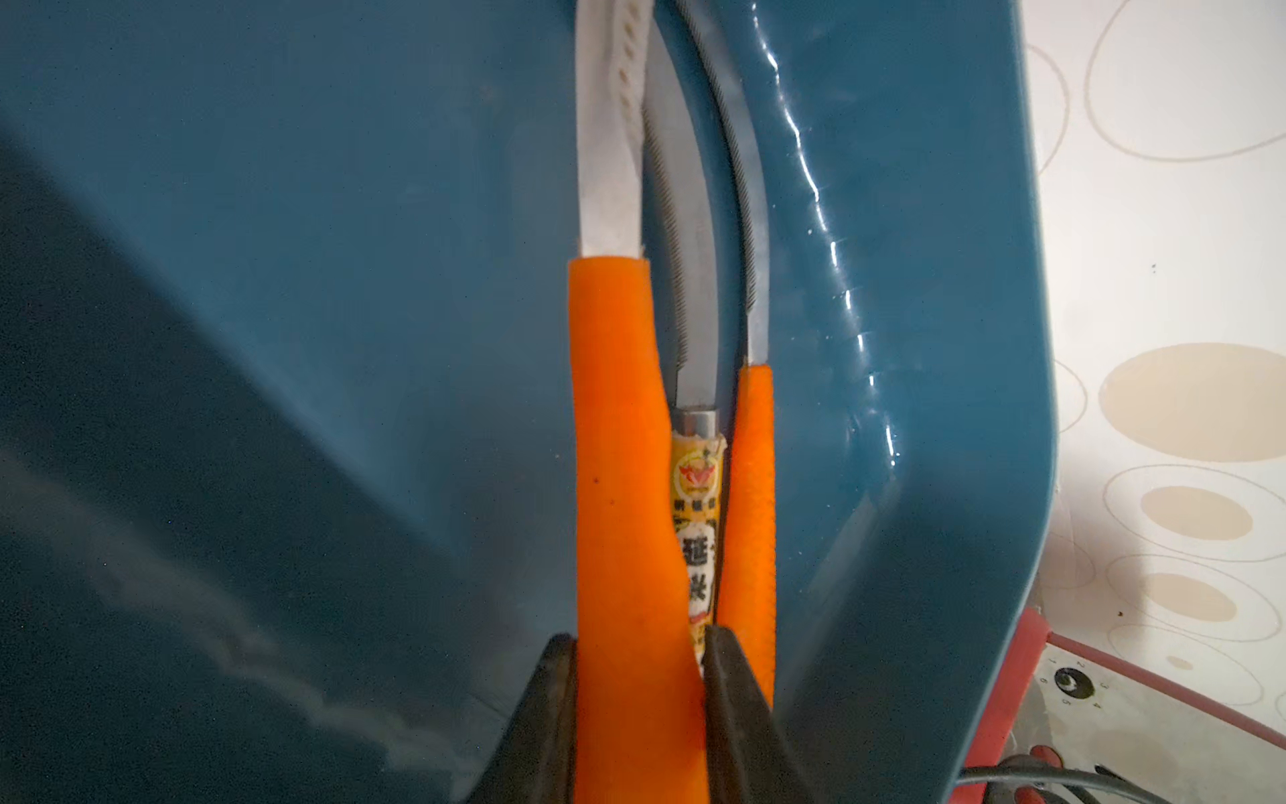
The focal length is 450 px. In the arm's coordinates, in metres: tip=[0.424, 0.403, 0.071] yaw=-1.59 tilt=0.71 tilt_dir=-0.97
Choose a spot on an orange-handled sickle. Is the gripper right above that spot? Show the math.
Orange-handled sickle: pixel (640, 696)
Spot straight below the gripper: (554, 572)
Error right in the image ≈ -0.011 m (measured parallel to the ground, though from here the point appears right of the landing spot)
Error up in the image ≈ 0.006 m (measured parallel to the ground, though from here the point appears below the landing spot)
Image right, in the arm's axes = (cos(yaw), sin(yaw)) = (cos(-1.59), sin(-1.59)) = (-0.019, -1.000)
Image up, in the arm's axes = (-sin(yaw), cos(yaw)) = (1.000, -0.019)
Move = error right × image right + error up × image up = -0.011 × (-0.019, -1.000) + 0.006 × (1.000, -0.019) = (0.006, 0.011) m
Goal = tip + move = (0.424, 0.403) + (0.006, 0.011) = (0.430, 0.414) m
Distance to move = √(0.006² + 0.011²) = 0.013 m
Lined up (within 0.02 m)? 0.013 < 0.02, so yes
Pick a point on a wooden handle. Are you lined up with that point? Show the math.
Wooden handle: pixel (747, 581)
Spot straight below the gripper: (554, 572)
Error right in the image ≈ 0.070 m
Error up in the image ≈ -0.017 m
Image right, in the arm's axes = (cos(yaw), sin(yaw)) = (cos(-1.59), sin(-1.59)) = (-0.019, -1.000)
Image up, in the arm's axes = (-sin(yaw), cos(yaw)) = (1.000, -0.019)
Move = error right × image right + error up × image up = 0.070 × (-0.019, -1.000) + (-0.017) × (1.000, -0.019) = (-0.018, -0.070) m
Goal = tip + move = (0.424, 0.403) + (-0.018, -0.070) = (0.406, 0.333) m
Distance to move = √((-0.018)² + (-0.070)²) = 0.072 m
Lined up (within 0.02 m)? 0.072 ≥ 0.02, so no
